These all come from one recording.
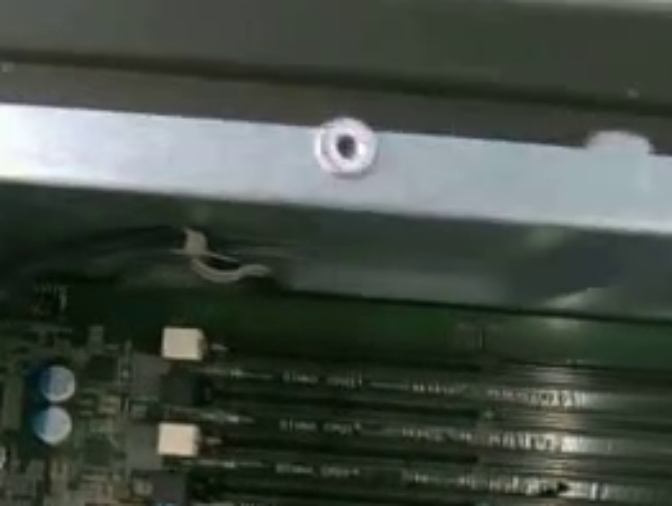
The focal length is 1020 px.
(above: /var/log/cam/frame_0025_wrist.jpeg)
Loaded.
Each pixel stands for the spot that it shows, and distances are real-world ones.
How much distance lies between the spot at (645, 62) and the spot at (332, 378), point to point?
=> roughly 0.151 m
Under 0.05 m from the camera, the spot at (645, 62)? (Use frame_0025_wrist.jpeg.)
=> no
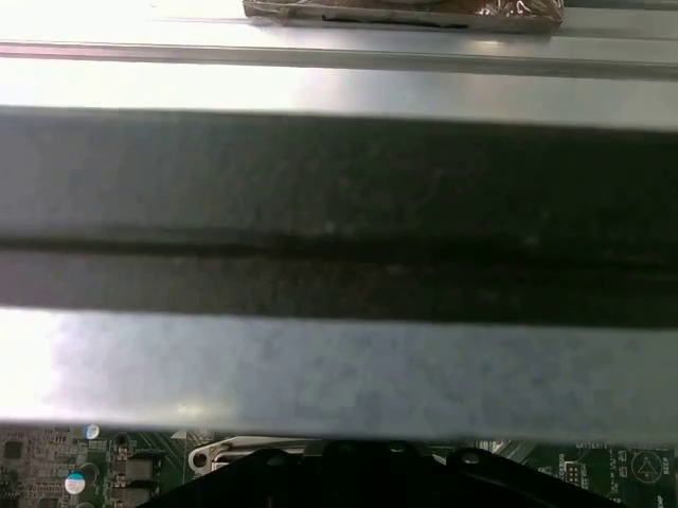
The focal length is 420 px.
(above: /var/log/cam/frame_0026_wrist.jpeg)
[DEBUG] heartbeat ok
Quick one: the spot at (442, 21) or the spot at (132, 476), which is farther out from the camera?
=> the spot at (442, 21)
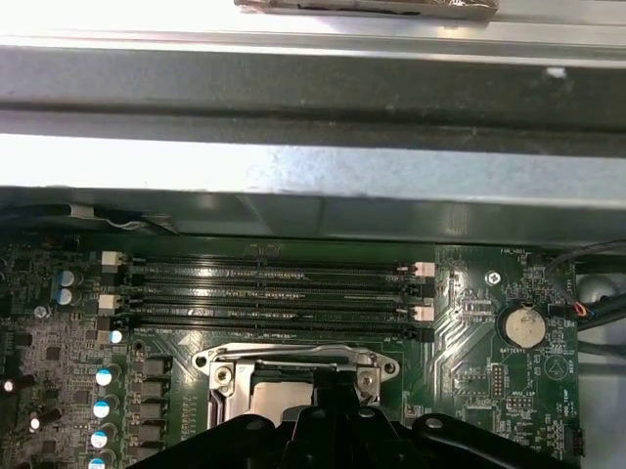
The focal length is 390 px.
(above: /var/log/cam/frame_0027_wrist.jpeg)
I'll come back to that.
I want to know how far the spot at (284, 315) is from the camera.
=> roughly 0.194 m
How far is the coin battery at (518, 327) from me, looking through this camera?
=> roughly 0.190 m
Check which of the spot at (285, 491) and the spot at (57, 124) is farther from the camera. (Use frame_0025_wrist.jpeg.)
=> the spot at (285, 491)
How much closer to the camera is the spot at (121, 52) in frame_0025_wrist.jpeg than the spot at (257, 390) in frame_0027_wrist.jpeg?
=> 0.102 m
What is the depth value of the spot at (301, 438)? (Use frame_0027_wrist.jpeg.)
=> roughly 0.100 m
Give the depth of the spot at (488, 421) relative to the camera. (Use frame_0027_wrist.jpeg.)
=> roughly 0.192 m
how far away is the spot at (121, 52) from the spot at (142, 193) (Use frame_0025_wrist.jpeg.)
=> roughly 0.012 m
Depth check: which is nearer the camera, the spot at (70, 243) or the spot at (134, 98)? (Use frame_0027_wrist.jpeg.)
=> the spot at (134, 98)
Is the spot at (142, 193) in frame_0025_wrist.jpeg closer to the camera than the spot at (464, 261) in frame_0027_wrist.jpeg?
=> yes
